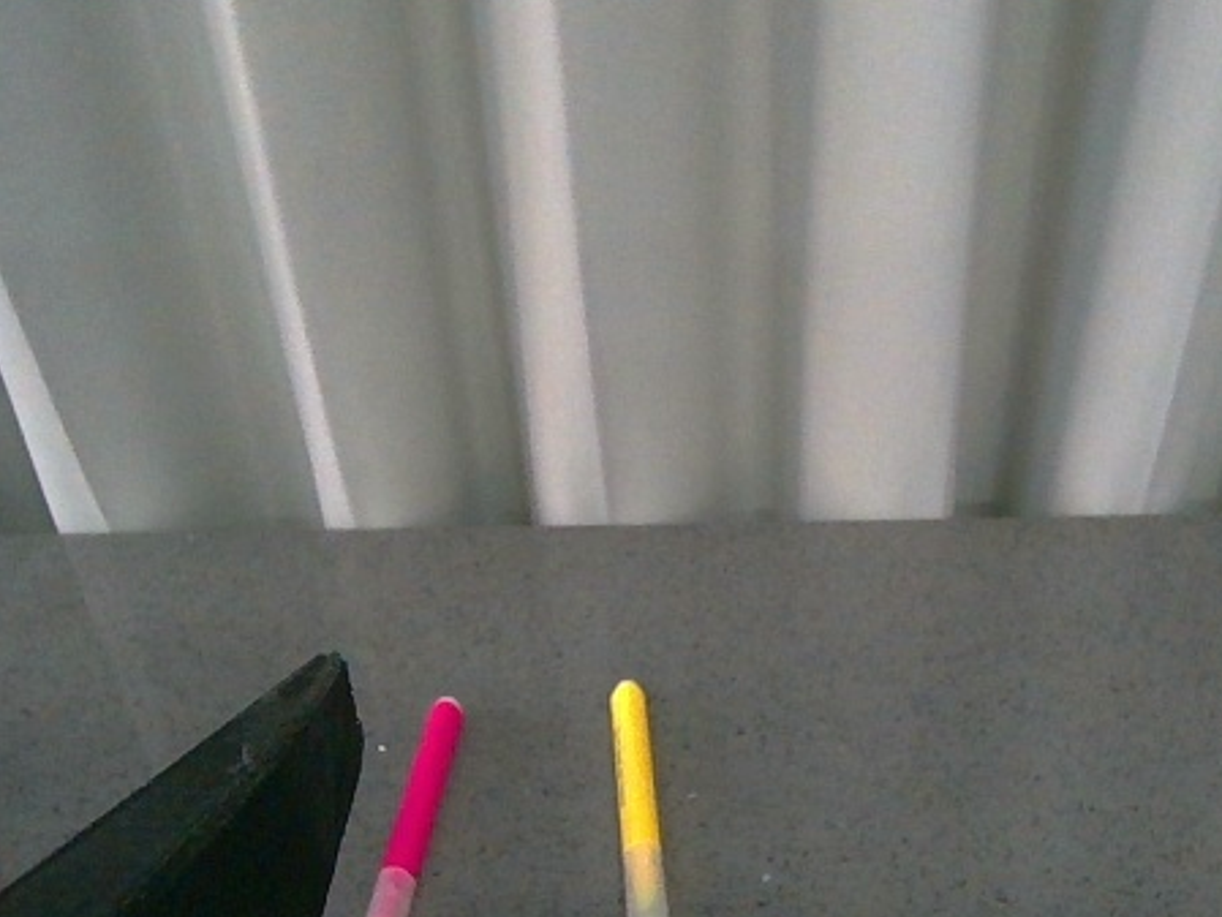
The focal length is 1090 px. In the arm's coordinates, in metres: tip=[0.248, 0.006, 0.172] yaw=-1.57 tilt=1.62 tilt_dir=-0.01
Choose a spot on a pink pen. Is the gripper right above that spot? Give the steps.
Pink pen: pixel (406, 853)
Spot straight below the gripper: below the picture
Offset right in the picture ≈ -0.130 m
Offset up in the picture ≈ 0.231 m
Picture right, in the arm's axes = (cos(yaw), sin(yaw)) = (cos(-1.57), sin(-1.57)) = (0.001, -1.000)
Picture up, in the arm's axes = (-sin(yaw), cos(yaw)) = (1.000, 0.001)
Move = offset right × picture right + offset up × picture up = -0.130 × (0.001, -1.000) + 0.231 × (1.000, 0.001) = (0.231, 0.130) m
Target = tip + move = (0.248, 0.006) + (0.231, 0.130) = (0.479, 0.136) m
Distance to move = √(0.231² + 0.130²) = 0.265 m
Lined up (within 0.02 m)? 0.265 ≥ 0.02, so no
